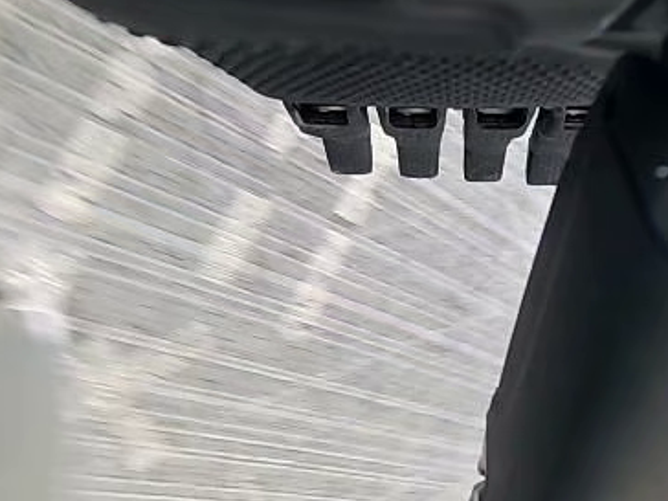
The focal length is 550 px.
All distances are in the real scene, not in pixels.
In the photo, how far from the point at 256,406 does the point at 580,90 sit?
2.239 ft

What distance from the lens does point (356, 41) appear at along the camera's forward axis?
0.058 meters

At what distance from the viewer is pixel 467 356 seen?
85.6 centimetres

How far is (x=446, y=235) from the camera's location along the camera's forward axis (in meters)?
0.794

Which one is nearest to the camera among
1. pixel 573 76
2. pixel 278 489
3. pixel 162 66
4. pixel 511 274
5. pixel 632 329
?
pixel 632 329

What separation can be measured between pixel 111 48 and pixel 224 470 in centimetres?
47.8

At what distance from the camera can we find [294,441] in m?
0.738

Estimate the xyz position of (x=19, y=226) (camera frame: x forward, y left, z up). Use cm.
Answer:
(56.5, 27.5, 2.1)

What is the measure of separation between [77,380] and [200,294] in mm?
141

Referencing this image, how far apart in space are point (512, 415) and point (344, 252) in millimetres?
665

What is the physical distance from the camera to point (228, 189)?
2.122 feet

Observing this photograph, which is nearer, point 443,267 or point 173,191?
point 173,191

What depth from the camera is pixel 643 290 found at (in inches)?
1.68

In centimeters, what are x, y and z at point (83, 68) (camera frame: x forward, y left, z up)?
(56.1, 21.9, 16.4)

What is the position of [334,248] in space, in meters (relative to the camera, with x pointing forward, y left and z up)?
(0.716, -0.003, 0.003)

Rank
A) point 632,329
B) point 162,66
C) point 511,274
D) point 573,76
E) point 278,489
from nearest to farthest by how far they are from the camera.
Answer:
point 632,329, point 573,76, point 162,66, point 278,489, point 511,274

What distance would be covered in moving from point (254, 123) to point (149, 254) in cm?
17.8

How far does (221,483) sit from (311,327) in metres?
0.214

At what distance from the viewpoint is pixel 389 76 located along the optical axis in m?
0.077

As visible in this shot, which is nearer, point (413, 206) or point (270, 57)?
point (270, 57)

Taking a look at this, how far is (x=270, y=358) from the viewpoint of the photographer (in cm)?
70.6

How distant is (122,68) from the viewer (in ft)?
1.890

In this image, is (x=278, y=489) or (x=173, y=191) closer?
(x=173, y=191)
